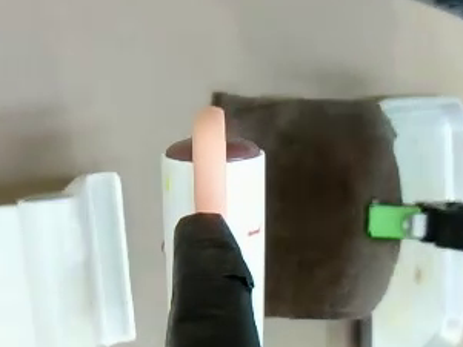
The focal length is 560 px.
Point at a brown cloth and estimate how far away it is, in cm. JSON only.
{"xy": [331, 165], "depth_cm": 38.0}
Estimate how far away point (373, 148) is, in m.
0.38
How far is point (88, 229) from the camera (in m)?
0.23
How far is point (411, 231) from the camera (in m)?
0.36
